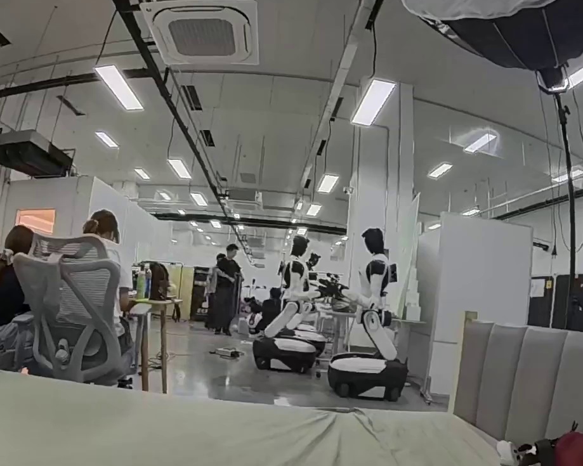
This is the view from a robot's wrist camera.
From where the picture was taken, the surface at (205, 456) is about 63.7 centimeters away.
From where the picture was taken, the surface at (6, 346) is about 139.6 centimeters away.
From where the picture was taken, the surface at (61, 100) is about 631.1 centimeters away.
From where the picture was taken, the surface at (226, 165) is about 856.7 centimeters away.
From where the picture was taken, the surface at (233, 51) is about 342.9 centimeters away.
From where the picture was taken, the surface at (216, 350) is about 460.9 centimeters away.
